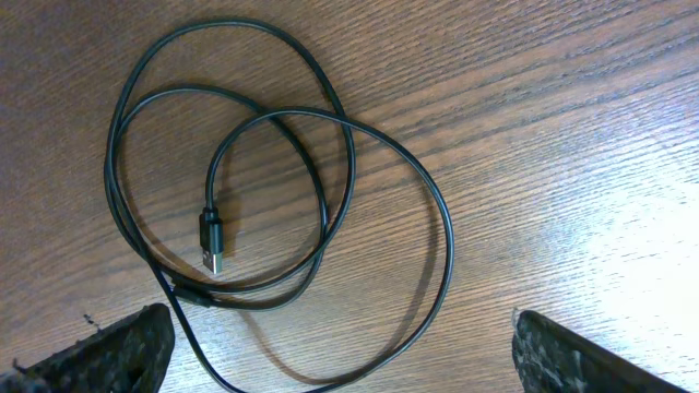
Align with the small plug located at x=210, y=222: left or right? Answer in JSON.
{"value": "left"}

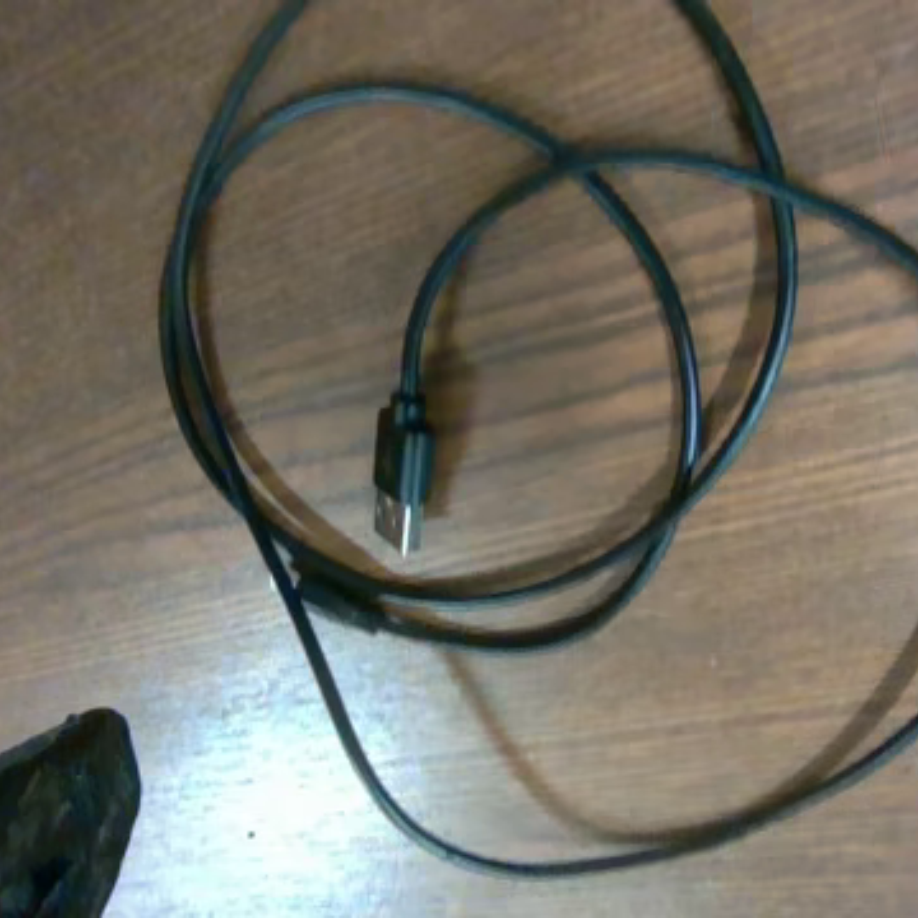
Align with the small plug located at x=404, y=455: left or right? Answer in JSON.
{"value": "left"}

